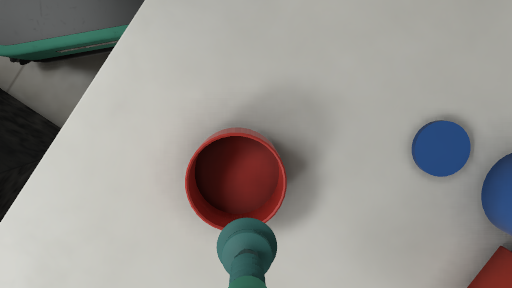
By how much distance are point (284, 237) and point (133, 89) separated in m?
0.211

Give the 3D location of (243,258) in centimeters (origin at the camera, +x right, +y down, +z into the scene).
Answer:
(-0.6, 5.2, 18.9)

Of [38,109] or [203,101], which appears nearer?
[203,101]

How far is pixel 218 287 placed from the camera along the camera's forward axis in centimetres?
42.8

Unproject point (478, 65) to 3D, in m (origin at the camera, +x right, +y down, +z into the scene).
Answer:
(0.219, -0.077, 0.406)

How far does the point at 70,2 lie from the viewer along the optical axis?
845 millimetres

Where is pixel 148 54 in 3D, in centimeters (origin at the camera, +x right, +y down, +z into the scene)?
(-10.3, -8.6, 39.6)

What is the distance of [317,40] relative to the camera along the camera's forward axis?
399 mm

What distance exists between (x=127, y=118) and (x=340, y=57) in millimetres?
216

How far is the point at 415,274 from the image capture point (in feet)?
1.419

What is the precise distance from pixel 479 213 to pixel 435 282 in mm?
85

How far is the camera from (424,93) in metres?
0.409

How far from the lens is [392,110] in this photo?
16.13 inches

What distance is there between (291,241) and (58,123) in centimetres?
92.9

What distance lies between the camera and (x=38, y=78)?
1.117 metres

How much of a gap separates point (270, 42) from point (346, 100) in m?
0.094

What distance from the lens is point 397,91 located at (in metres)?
0.408

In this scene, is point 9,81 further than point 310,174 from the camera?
Yes

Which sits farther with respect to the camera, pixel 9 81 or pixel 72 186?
pixel 9 81

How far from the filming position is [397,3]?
0.397 meters

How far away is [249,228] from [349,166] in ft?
0.724
